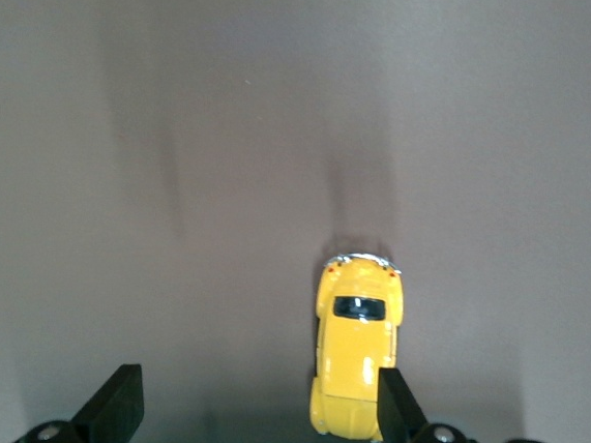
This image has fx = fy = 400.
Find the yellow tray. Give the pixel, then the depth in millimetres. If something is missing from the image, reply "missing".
missing

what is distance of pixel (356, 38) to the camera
About 211 mm.

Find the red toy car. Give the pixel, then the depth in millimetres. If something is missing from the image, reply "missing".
missing

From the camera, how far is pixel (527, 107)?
About 203 mm.

